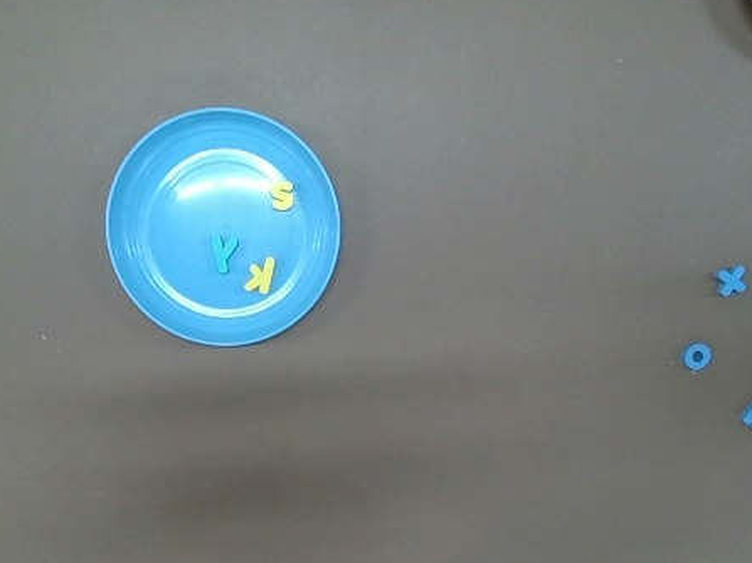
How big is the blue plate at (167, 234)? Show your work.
Physical span ≈ 20.0 cm
Edge pixels: (138, 142), (308, 311)
Span in pixels = √((308 - 138)² + (311 - 142)²) = 240 px
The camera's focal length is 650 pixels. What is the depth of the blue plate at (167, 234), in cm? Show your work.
Depth = focal length · physical span / span in pixels = 650 · 20.0 / 240 = 54.2 cm
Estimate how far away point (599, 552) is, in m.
0.655
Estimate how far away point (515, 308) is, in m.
0.599
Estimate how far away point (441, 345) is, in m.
0.604
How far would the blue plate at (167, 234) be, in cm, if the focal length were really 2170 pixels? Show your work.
Depth = focal length · physical span / span in pixels = 2170 · 20.0 / 240 = 180.8 cm
